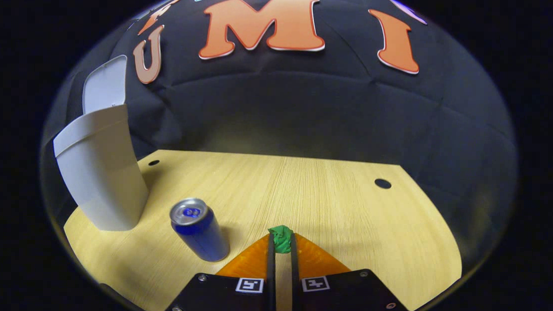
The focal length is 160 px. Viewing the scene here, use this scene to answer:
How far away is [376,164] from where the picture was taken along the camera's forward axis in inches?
18.52

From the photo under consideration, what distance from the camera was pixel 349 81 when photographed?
0.350 meters

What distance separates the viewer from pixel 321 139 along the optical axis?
0.472 metres

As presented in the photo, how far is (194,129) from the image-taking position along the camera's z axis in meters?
0.527

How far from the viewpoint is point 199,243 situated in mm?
140

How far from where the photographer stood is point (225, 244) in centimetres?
18.0

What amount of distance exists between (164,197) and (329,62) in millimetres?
562

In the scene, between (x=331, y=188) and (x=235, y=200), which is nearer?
(x=235, y=200)

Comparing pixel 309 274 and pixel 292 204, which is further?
pixel 292 204

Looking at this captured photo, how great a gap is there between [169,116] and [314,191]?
0.591 m

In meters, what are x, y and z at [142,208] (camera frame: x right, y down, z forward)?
(-0.313, 0.131, 0.255)

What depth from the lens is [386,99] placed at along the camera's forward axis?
34.9cm

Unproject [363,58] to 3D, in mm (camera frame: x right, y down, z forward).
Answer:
(226, -295, 300)

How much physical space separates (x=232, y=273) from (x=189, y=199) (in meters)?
0.130

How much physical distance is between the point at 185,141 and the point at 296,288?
0.654 meters

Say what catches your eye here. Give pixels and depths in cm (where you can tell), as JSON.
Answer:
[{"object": "garbage bin", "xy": [102, 181]}, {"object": "counter", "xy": [335, 204], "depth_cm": 30.2}, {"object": "pop can", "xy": [198, 229], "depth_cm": 13.6}, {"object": "crumpled paper", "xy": [281, 237], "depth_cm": 12.9}]

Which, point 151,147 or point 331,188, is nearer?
point 331,188

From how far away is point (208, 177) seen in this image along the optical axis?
40.7 centimetres
